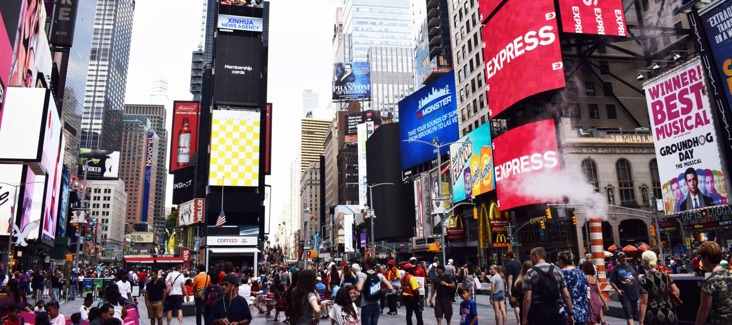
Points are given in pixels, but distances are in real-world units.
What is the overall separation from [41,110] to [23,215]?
52.4 feet

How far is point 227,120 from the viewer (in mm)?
71562

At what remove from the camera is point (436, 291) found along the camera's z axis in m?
12.7

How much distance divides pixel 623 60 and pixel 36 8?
167 feet

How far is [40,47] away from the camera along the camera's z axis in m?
33.8

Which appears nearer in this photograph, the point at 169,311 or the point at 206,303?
the point at 206,303

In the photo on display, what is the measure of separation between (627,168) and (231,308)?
4596cm

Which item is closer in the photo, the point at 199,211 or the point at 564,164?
the point at 564,164

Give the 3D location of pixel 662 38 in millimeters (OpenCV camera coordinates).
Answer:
(28144, -11756, 47719)

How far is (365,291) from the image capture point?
34.5 feet

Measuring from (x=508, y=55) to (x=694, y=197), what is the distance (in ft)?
71.3

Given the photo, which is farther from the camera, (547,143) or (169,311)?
(547,143)

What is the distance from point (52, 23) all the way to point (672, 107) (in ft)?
202

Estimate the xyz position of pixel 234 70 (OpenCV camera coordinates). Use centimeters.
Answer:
(-1965, -1377, 7519)

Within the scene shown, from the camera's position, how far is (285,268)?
33.9m

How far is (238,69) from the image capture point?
7538cm

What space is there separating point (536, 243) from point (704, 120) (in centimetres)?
1993

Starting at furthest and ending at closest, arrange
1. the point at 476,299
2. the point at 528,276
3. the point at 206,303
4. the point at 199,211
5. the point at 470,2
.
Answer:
1. the point at 199,211
2. the point at 470,2
3. the point at 476,299
4. the point at 206,303
5. the point at 528,276

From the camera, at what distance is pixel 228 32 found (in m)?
76.4

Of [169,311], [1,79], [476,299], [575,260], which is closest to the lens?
[169,311]

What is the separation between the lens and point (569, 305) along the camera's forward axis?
25.3ft

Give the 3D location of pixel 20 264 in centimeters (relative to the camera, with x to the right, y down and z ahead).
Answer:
(-3236, 953, 4709)

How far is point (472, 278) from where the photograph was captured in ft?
66.4
